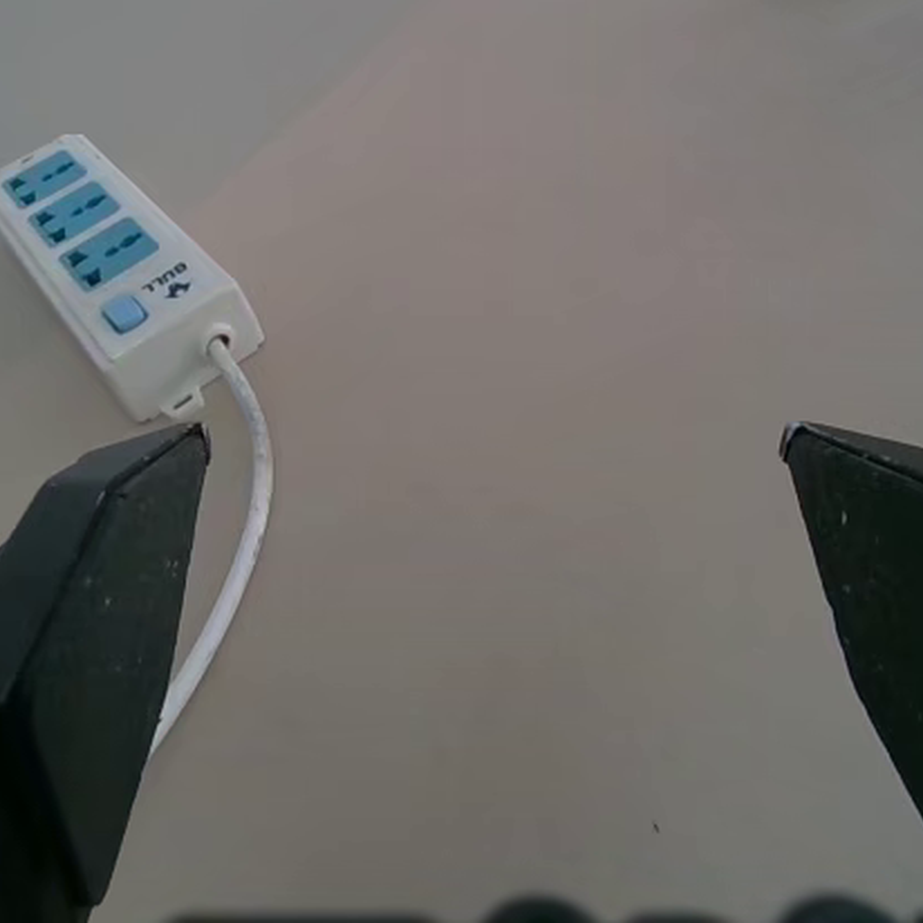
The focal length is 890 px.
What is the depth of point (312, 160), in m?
0.427
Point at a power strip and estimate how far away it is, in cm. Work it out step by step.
Pixel: (137, 294)
Edges: (60, 317), (180, 231)
Size in pixels = √((180 - 60)² + (317 - 231)²) = 148 px
Actual size ≈ 5.4 cm
Distance from the camera = focal length × actual size / size in pixels = 890 × 5.4 / 148 = 32.5 cm
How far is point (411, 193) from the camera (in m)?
0.395
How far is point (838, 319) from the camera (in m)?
0.295
